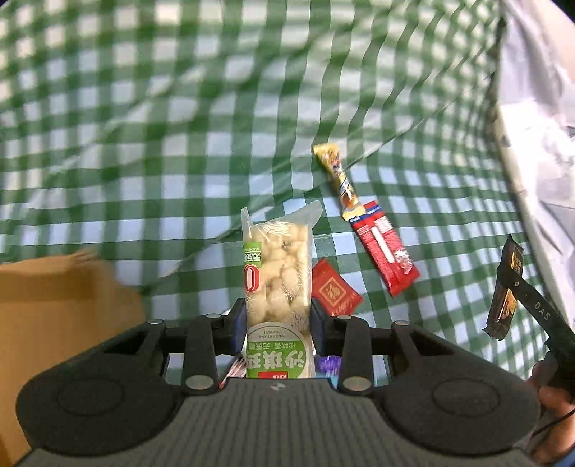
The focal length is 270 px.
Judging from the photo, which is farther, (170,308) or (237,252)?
(237,252)

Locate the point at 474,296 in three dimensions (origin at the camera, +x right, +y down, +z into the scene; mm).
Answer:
(329, 96, 354)

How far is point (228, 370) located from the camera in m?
0.260

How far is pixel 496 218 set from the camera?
448mm

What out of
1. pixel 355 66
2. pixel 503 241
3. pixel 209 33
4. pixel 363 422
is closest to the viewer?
pixel 363 422

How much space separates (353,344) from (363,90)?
0.382m

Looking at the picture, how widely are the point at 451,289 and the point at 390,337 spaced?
0.352 meters

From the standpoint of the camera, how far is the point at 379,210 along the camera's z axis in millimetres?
381

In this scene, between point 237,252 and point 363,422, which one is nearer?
point 363,422

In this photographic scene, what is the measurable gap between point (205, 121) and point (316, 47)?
178mm

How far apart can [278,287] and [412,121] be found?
42.1 cm

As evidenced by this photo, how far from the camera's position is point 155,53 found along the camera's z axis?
0.268 m

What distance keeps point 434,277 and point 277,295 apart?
0.326m

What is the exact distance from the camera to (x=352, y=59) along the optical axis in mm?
311

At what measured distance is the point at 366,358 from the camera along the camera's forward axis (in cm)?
6.9

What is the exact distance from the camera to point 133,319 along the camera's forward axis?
0.231 meters

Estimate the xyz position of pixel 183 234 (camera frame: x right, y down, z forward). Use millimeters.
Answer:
(-119, -7, 317)

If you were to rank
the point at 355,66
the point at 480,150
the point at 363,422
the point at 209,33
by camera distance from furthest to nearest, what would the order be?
1. the point at 480,150
2. the point at 355,66
3. the point at 209,33
4. the point at 363,422

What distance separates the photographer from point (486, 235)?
41.9 cm

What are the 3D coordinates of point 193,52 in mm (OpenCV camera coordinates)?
(-115, -249, 280)

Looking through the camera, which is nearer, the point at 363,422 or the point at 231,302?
the point at 363,422

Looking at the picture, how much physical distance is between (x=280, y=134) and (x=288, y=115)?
3.0 centimetres

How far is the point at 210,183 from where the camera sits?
337 mm
